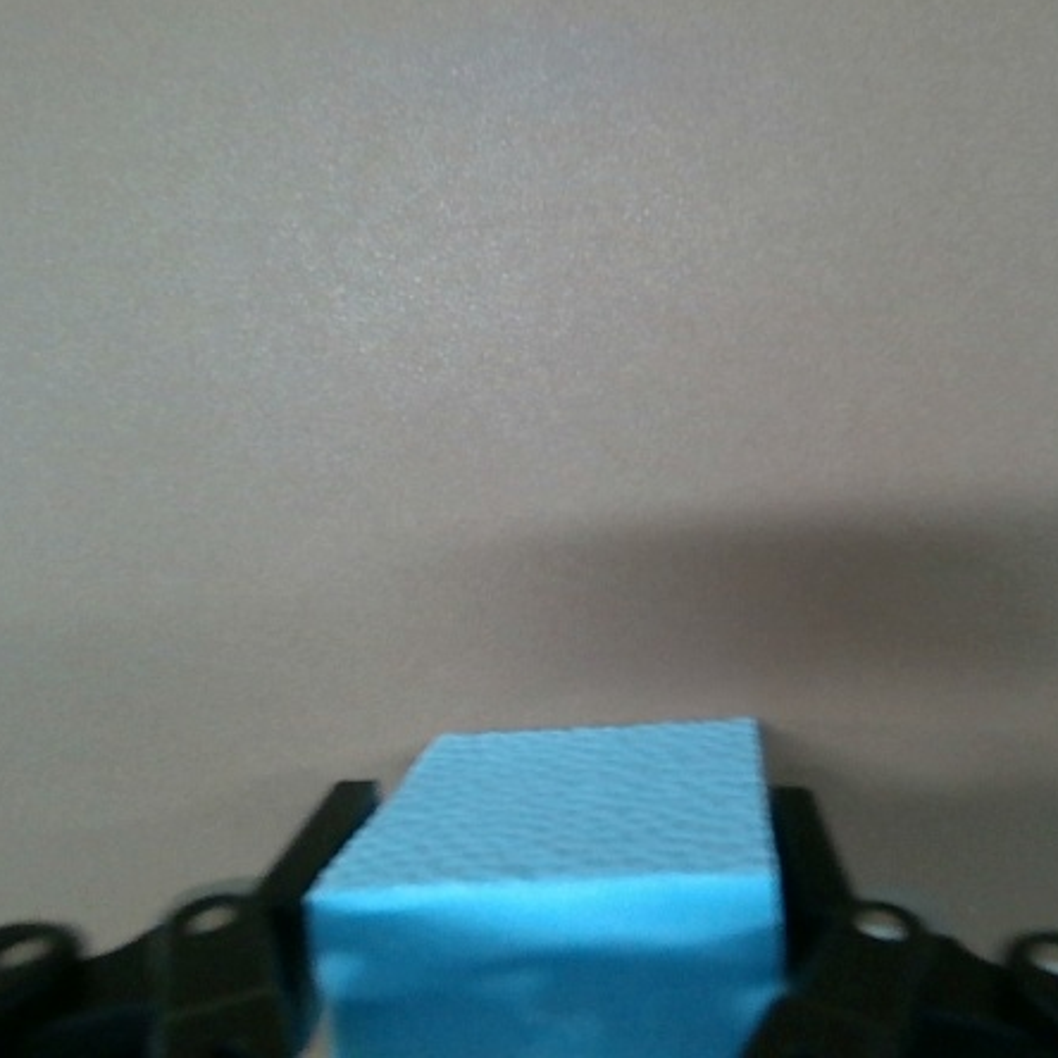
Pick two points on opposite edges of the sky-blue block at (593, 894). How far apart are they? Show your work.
Actual span ≈ 5.9 cm
Opposite edges: (307, 907), (779, 886)
Span in pixels = √((779 - 307)² + (907 - 886)²) = 472 px
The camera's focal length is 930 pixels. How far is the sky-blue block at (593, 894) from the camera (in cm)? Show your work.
Distance = focal length × actual span / span in pixels = 930 × 5.9 / 472 = 11.6 cm
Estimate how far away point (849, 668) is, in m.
0.164
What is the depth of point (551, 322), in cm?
16.4
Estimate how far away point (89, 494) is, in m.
0.172
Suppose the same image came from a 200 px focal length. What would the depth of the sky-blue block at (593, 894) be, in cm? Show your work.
Distance = focal length × actual span / span in pixels = 200 × 5.9 / 472 = 2.5 cm
